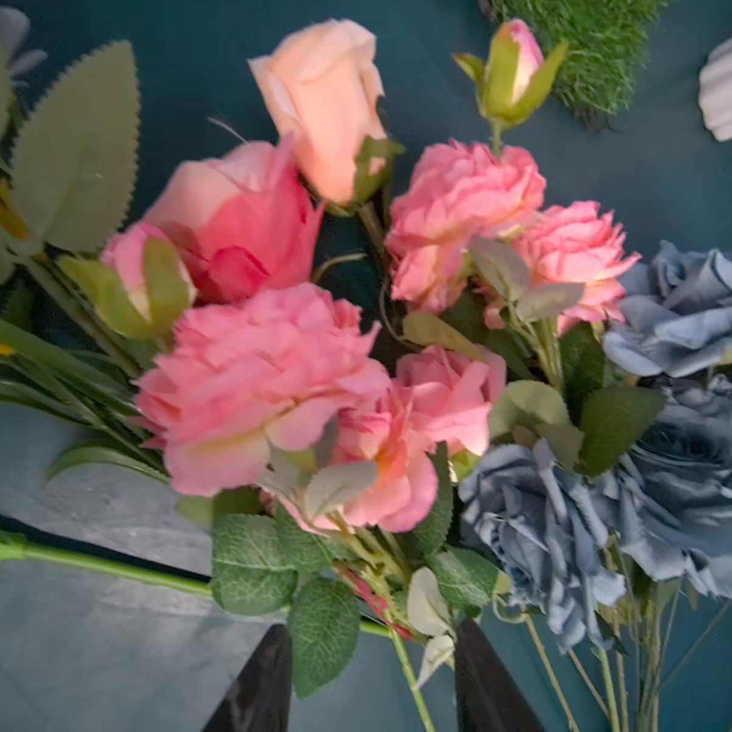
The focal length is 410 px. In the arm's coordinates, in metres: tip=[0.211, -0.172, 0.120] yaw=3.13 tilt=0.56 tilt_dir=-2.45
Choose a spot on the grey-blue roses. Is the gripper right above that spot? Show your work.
Grey-blue roses: pixel (699, 481)
Spot straight below the gripper: (302, 527)
Gap right in the picture ≈ 0.150 m
Gap up in the picture ≈ 0.010 m
Picture right, in the arm's axes = (cos(yaw), sin(yaw)) = (cos(3.13), sin(3.13)) = (-1.000, 0.012)
Picture up, in the arm's axes = (-sin(yaw), cos(yaw)) = (-0.012, -1.000)
Move = gap right * picture right + gap up * picture up = 0.150 * (-1.000, 0.012) + 0.010 * (-0.012, -1.000) = (-0.150, -0.008) m
Goal = tip + move = (0.211, -0.172) + (-0.150, -0.008) = (0.061, -0.180) m
Distance to move = sqrt((-0.150)^2 + (-0.008)^2) = 0.150 m
Lined up (within 0.02 m)? 0.150 >= 0.02, so no
